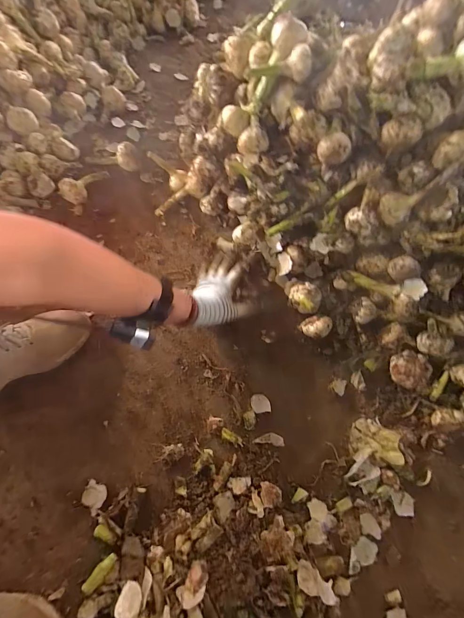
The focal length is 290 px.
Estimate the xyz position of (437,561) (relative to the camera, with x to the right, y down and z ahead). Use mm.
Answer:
(296, 363, 412)

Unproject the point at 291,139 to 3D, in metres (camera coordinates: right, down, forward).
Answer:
(0.096, -0.275, 0.465)

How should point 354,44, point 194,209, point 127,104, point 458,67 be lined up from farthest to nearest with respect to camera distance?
point 127,104 > point 194,209 > point 354,44 > point 458,67

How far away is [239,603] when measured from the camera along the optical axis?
35.6cm

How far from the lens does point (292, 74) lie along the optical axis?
421mm

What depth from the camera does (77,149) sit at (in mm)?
646

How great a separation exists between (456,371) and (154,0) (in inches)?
48.18

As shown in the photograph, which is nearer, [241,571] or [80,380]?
[241,571]

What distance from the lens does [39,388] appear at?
482 mm

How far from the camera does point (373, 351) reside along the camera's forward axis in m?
0.501

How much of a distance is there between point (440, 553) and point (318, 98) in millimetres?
689

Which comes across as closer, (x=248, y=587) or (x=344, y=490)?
(x=248, y=587)

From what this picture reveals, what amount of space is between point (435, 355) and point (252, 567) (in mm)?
406

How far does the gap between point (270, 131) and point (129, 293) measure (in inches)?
13.89

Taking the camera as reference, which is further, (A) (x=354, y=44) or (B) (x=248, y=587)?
(A) (x=354, y=44)

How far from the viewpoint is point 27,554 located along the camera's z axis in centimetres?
40.2

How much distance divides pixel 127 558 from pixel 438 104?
2.503 feet

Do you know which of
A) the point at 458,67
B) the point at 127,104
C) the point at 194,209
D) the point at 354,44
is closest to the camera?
the point at 458,67

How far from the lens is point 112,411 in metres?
0.473

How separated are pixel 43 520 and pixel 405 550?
52.9 cm

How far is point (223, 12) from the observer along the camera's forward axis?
92.3cm

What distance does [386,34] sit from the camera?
41.2 cm

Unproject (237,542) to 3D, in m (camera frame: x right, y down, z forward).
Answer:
(0.008, 0.310, 0.380)
